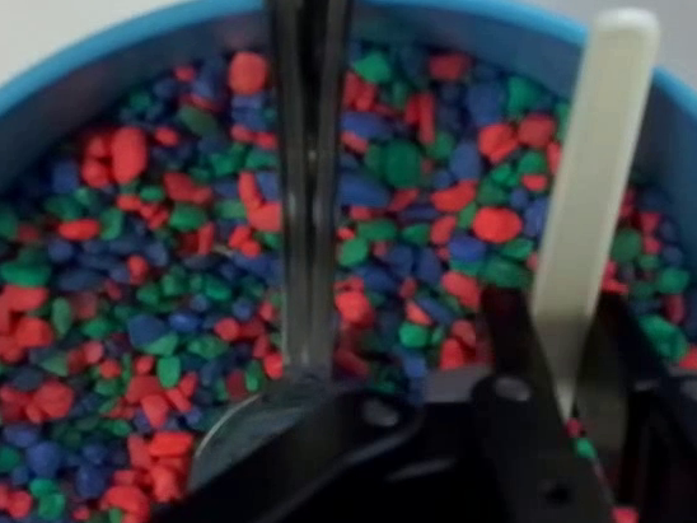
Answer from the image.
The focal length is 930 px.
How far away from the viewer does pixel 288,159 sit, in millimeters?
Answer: About 133 millimeters.
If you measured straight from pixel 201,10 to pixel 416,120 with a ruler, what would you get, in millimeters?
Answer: About 49 millimeters.
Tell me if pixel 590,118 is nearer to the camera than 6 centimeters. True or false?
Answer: False.
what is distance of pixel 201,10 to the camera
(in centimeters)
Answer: About 12.3 centimeters.
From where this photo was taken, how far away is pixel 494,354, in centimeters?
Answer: About 14.6 centimeters.
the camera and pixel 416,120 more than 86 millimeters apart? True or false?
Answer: True.
